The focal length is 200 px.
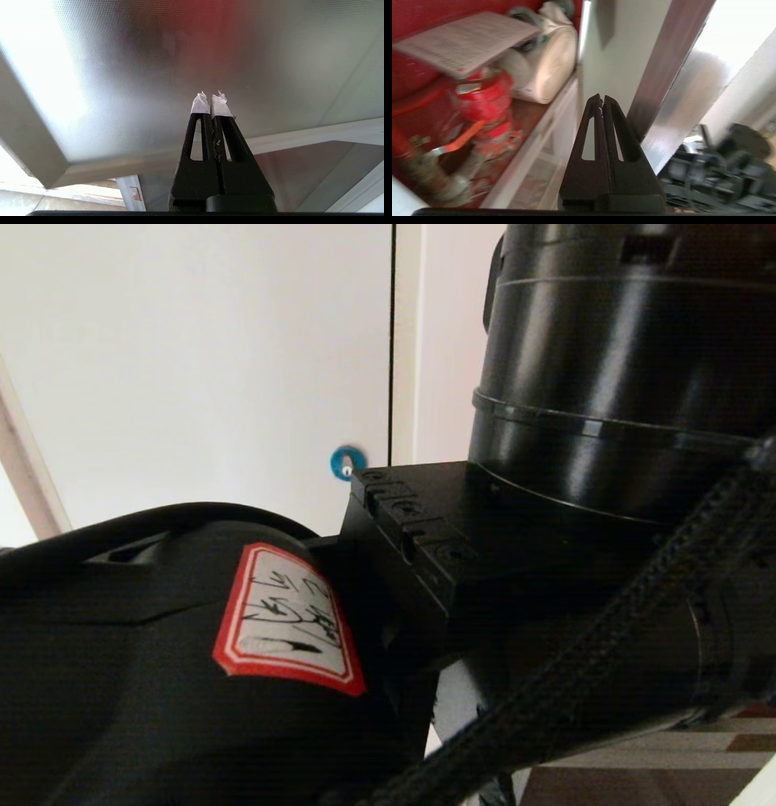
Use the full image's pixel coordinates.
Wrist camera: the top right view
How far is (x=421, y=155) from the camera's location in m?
0.32

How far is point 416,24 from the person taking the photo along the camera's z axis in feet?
1.10

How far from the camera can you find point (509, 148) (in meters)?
0.49

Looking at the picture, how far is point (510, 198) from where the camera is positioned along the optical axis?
1.558 ft

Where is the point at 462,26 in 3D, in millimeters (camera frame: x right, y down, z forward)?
(-246, -164, 396)

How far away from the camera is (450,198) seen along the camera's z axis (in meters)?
0.38

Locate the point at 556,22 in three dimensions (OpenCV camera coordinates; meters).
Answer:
(-0.091, -0.279, 0.645)

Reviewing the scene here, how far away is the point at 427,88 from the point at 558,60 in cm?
37.8

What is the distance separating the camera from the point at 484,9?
0.47m

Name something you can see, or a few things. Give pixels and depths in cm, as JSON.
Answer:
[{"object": "red valve", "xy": [482, 98], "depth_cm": 38.1}, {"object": "fire hydrant cabinet", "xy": [408, 77], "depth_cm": 34.2}]

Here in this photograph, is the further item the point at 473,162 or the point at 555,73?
the point at 555,73

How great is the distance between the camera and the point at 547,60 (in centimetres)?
58.3

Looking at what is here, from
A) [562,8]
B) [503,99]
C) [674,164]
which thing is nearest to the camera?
[674,164]

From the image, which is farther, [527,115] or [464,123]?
[527,115]

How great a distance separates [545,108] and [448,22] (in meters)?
0.33

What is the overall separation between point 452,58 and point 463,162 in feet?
0.81

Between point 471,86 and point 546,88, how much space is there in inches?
9.97

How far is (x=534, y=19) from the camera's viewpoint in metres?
0.55
